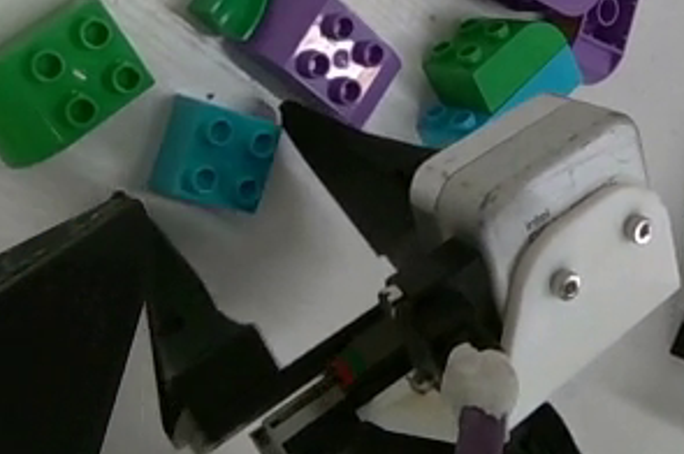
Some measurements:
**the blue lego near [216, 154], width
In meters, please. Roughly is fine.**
0.03 m.

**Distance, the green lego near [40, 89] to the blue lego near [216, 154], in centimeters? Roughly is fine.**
6 cm.

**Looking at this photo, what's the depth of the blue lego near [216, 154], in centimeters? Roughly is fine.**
29 cm.

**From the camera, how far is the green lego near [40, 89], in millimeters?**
254 mm.

